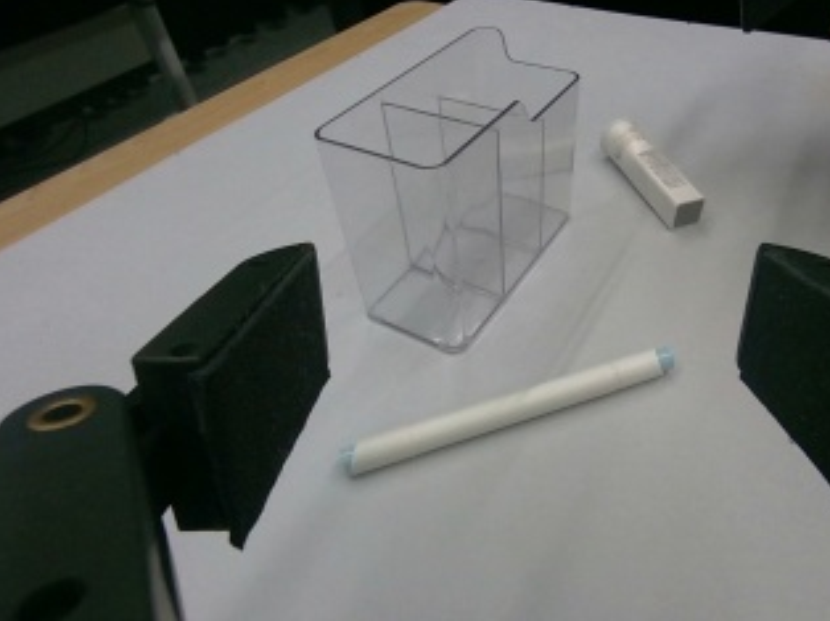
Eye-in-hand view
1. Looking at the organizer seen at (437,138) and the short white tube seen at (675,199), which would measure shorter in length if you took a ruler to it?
the short white tube
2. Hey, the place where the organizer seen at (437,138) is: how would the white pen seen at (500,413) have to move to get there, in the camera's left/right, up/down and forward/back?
2.8 cm to the left, 11.9 cm up, 1.4 cm forward
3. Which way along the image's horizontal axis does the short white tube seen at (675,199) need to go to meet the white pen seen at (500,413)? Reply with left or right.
left
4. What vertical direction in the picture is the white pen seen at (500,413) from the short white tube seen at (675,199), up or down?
down
